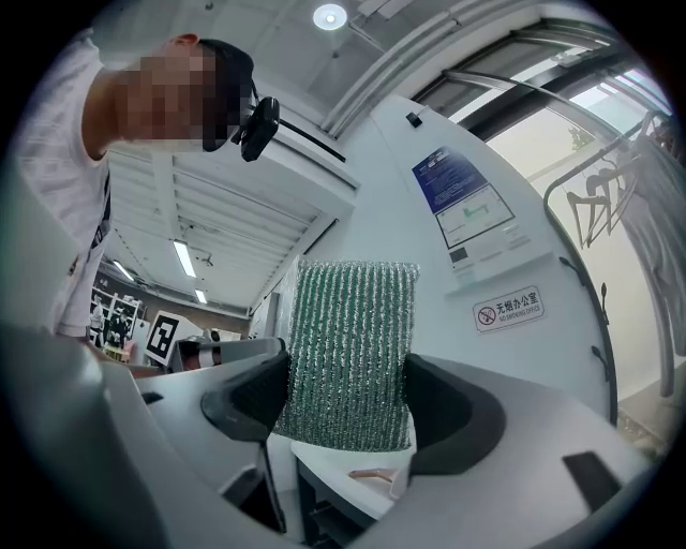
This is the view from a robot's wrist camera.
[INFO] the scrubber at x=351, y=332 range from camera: 9 centimetres
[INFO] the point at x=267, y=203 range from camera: 170 centimetres
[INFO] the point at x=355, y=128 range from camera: 238 centimetres
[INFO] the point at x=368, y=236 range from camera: 117 centimetres
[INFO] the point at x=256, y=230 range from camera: 205 centimetres
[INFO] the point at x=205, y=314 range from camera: 401 centimetres
